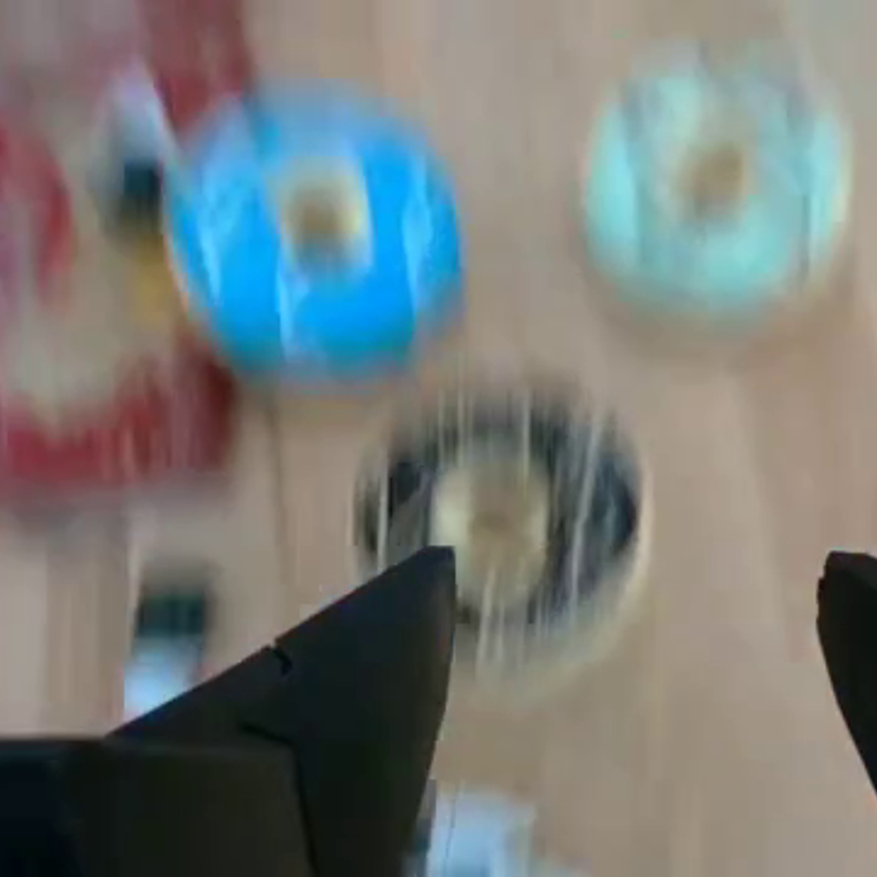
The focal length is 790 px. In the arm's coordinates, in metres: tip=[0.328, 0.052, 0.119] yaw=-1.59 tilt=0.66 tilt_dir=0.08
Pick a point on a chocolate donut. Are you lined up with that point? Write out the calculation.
Chocolate donut: pixel (500, 520)
Going straight down, the gripper lands at: (626, 625)
Error right in the picture ≈ -0.033 m
Error up in the picture ≈ 0.026 m
Picture right, in the arm's axes = (cos(yaw), sin(yaw)) = (cos(-1.59), sin(-1.59)) = (-0.019, -1.000)
Picture up, in the arm's axes = (-sin(yaw), cos(yaw)) = (1.000, -0.019)
Move = error right * picture right + error up * picture up = -0.033 * (-0.019, -1.000) + 0.026 * (1.000, -0.019) = (0.027, 0.033) m
Goal = tip + move = (0.328, 0.052) + (0.027, 0.033) = (0.355, 0.085) m
Length of the move = sqrt(0.027^2 + 0.033^2) = 0.043 m
Lined up (within 0.02 m)? 0.043 >= 0.02, so no
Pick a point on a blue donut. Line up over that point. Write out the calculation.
Blue donut: pixel (315, 232)
Going straight down, the gripper lands at: (626, 625)
Error right in the picture ≈ -0.085 m
Error up in the picture ≈ 0.105 m
Picture right, in the arm's axes = (cos(yaw), sin(yaw)) = (cos(-1.59), sin(-1.59)) = (-0.019, -1.000)
Picture up, in the arm's axes = (-sin(yaw), cos(yaw)) = (1.000, -0.019)
Move = error right * picture right + error up * picture up = -0.085 * (-0.019, -1.000) + 0.105 * (1.000, -0.019) = (0.107, 0.083) m
Goal = tip + move = (0.328, 0.052) + (0.107, 0.083) = (0.435, 0.135) m
Length of the move = sqrt(0.107^2 + 0.083^2) = 0.135 m
Lined up already (within 0.02 m)? 0.135 >= 0.02, so no
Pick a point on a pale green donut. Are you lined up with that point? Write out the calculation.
Pale green donut: pixel (712, 186)
Going straight down, the gripper lands at: (626, 625)
Error right in the picture ≈ 0.027 m
Error up in the picture ≈ 0.123 m
Picture right, in the arm's axes = (cos(yaw), sin(yaw)) = (cos(-1.59), sin(-1.59)) = (-0.019, -1.000)
Picture up, in the arm's axes = (-sin(yaw), cos(yaw)) = (1.000, -0.019)
Move = error right * picture right + error up * picture up = 0.027 * (-0.019, -1.000) + 0.123 * (1.000, -0.019) = (0.122, -0.029) m
Goal = tip + move = (0.328, 0.052) + (0.122, -0.029) = (0.450, 0.023) m
Length of the move = sqrt(0.122^2 + (-0.029)^2) = 0.125 m
Lined up (within 0.02 m)? 0.125 >= 0.02, so no
